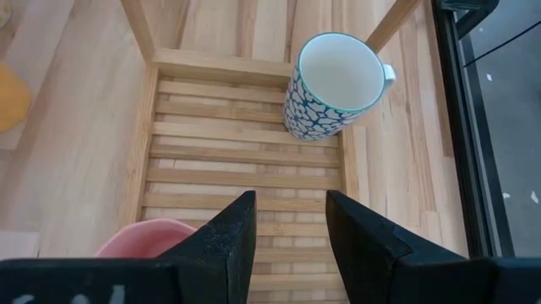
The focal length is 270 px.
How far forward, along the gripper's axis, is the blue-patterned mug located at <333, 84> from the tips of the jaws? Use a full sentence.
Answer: Looking down the gripper's axis, the fingertips are behind the blue-patterned mug located at <333, 84> by 16.0 centimetres.
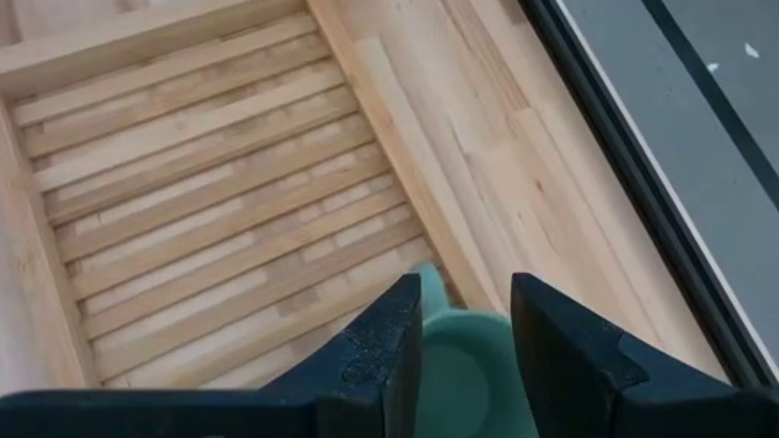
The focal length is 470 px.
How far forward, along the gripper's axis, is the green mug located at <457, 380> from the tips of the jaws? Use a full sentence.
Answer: Looking down the gripper's axis, the fingertips are behind the green mug located at <457, 380> by 14.6 centimetres.
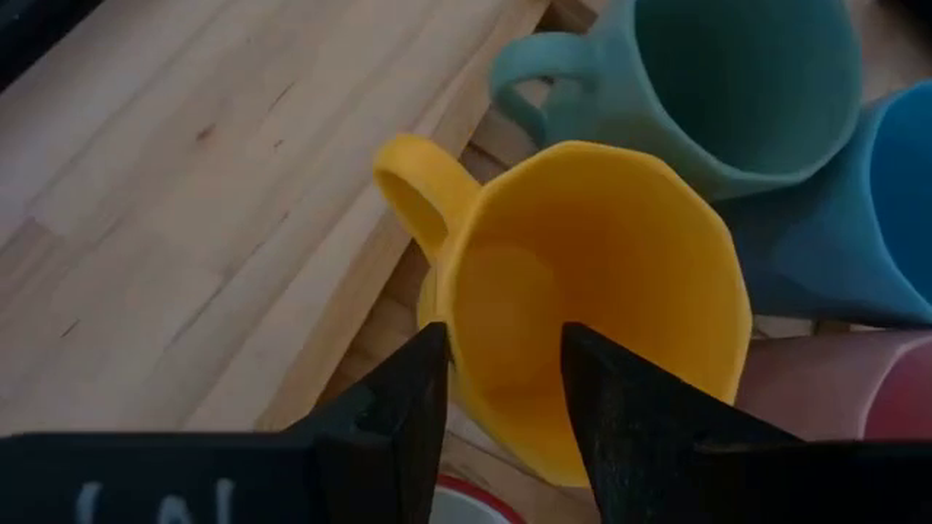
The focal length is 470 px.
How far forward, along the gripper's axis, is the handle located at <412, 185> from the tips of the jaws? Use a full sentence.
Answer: Looking down the gripper's axis, the fingertips are behind the handle located at <412, 185> by 3.8 centimetres.
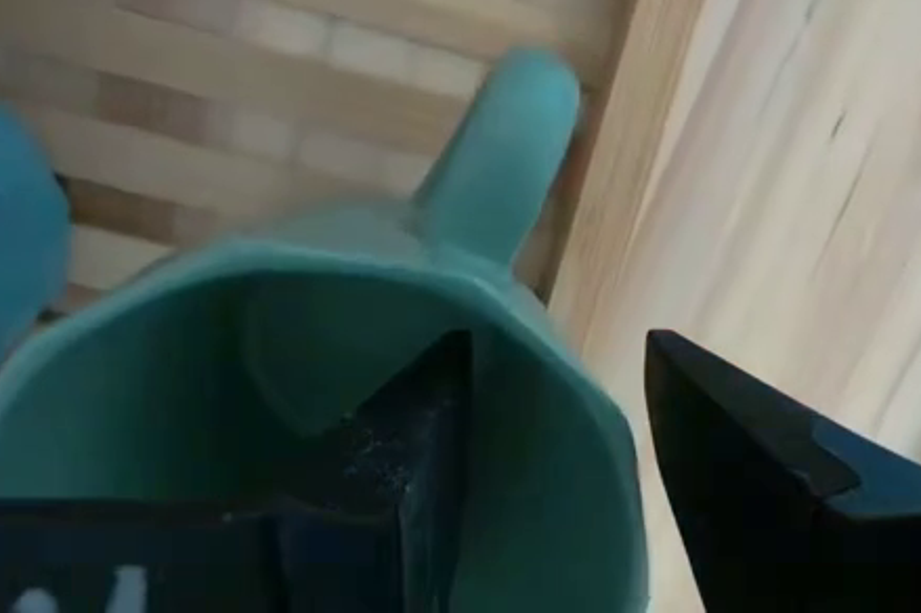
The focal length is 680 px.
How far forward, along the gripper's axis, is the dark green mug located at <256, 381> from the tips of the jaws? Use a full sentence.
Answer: Looking down the gripper's axis, the fingertips are behind the dark green mug located at <256, 381> by 3.5 centimetres.
